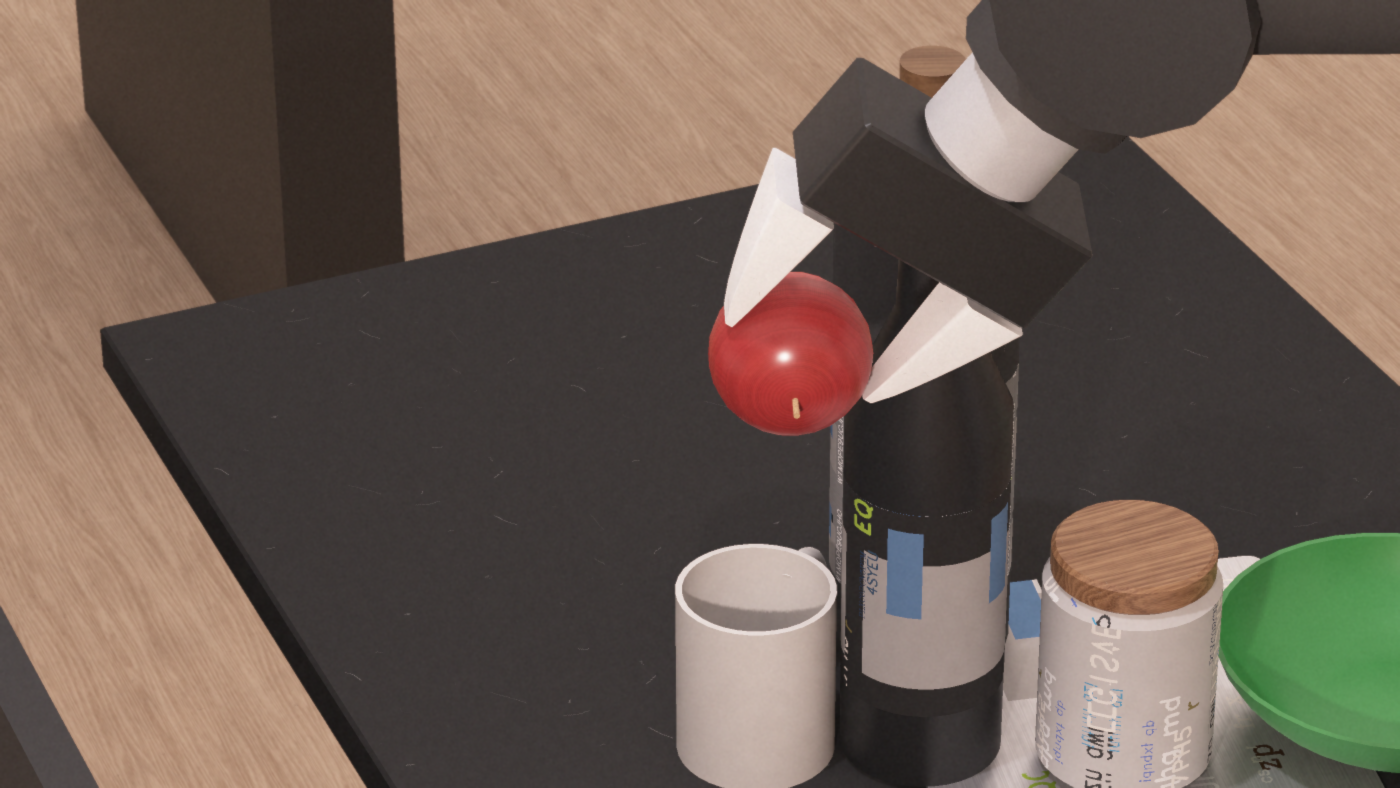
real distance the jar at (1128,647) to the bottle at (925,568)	0.10 m
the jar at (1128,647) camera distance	2.03 m
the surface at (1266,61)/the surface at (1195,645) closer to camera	The surface at (1195,645)
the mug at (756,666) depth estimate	2.06 m
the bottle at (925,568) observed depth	2.03 m
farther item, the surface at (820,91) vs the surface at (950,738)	The surface at (820,91)
